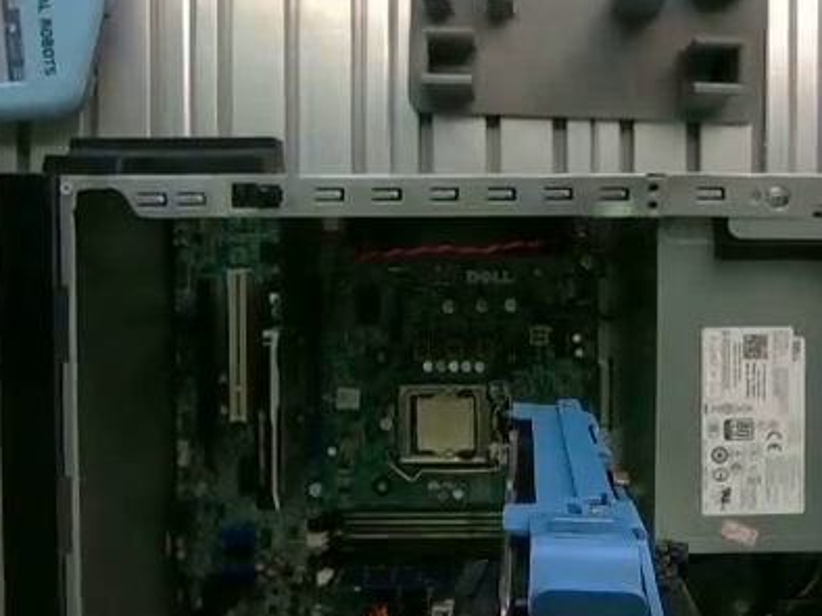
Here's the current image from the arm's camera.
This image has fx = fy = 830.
Does the white sticker near (x=754, y=422) fit in 3.2 centimetres of space side to side? Nope
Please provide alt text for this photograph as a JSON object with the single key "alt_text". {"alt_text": "Overhead view of an open desktop computer case showing a green motherboard with an exposed processor, a blue plastic part and a grey metal unit bearing a printed label."}
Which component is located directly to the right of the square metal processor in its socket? A blue plastic part is directly to the right of the processor.
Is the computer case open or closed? The computer case is open, exposing its internal components.
How much does the white sticker near (x=754, y=422) measure along its longest side? A rough figure will do. Don't use digits. Eight centimetres
